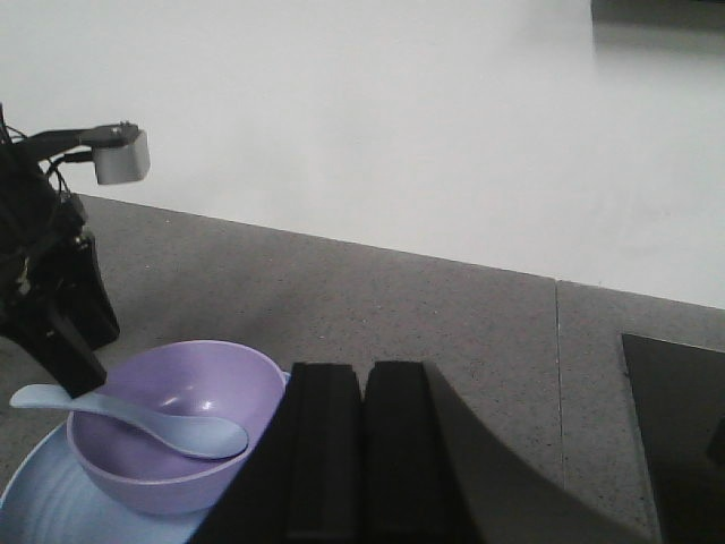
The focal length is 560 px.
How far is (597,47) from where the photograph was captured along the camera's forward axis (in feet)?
1.849

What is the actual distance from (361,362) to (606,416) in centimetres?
20.8

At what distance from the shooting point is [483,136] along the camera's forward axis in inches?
24.79

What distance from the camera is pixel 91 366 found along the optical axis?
338mm

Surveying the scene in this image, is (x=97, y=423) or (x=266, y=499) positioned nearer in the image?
(x=266, y=499)

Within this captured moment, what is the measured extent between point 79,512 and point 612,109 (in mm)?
578

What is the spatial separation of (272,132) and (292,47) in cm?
10.6

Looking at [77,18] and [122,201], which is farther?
[122,201]

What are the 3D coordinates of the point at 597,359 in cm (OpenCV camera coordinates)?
(22.1, 9.9, 53.1)

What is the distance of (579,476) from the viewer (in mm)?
405

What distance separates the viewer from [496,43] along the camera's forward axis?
589 mm

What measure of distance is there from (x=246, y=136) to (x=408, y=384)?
65.4 cm

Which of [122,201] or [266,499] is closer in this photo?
[266,499]

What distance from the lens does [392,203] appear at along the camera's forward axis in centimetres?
69.5

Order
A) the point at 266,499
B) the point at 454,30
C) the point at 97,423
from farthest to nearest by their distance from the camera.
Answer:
the point at 454,30 > the point at 97,423 > the point at 266,499

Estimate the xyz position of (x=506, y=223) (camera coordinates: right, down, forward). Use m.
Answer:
(0.170, -0.036, 0.663)

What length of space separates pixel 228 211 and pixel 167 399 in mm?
397

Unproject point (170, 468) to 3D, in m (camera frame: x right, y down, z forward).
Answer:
(-0.127, 0.142, 0.375)

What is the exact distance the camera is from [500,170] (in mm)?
639

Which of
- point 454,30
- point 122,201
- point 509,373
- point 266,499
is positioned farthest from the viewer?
point 122,201

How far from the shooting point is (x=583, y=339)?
0.560m

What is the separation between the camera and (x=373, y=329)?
55.5 cm

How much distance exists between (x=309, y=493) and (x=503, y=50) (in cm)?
58.9
